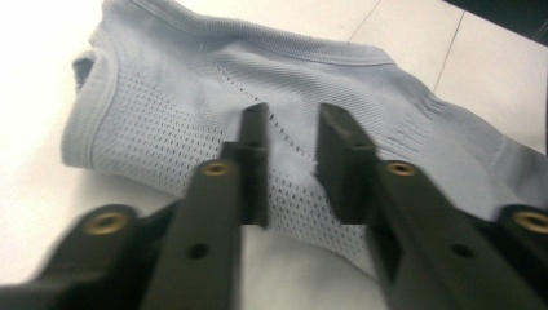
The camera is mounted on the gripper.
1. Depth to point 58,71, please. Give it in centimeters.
Around 19.1 cm.
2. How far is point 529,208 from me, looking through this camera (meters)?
It's 0.069 m away.
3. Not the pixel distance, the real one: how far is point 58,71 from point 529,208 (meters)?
I get 0.254 m.
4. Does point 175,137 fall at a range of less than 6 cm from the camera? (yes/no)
No.
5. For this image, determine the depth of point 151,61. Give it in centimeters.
Estimated at 16.1 cm.
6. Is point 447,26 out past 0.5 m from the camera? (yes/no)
No.
